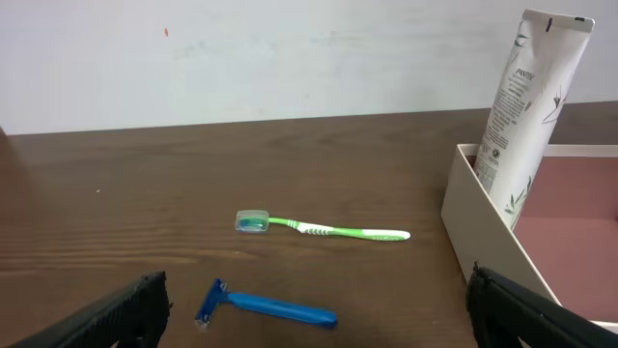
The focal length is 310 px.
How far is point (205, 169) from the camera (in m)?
0.46
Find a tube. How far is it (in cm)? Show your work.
Position in the image: (552, 37)
Edge pixels: (494, 102), (554, 125)
Size in pixels = sqrt((554 - 494)^2 + (125 - 102)^2) = 64 px
Real size: about 4.7 cm
Distance = focal length * real size / size in pixels = 310 * 4.7 / 64 = 22.8 cm
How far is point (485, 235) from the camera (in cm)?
25.7
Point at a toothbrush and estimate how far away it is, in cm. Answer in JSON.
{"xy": [254, 220], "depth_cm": 34.9}
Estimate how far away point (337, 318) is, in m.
0.26
